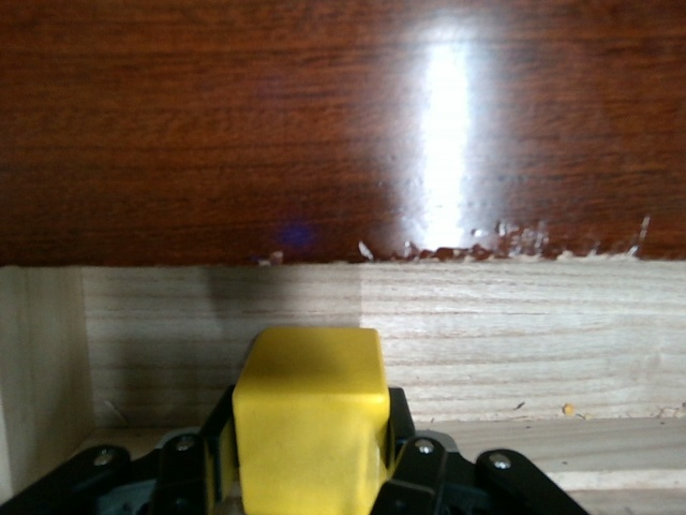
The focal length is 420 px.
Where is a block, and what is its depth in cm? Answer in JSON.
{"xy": [311, 424], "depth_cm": 13.5}
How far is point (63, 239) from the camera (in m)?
0.10
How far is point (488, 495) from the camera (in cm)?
10.0
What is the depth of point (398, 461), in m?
0.11
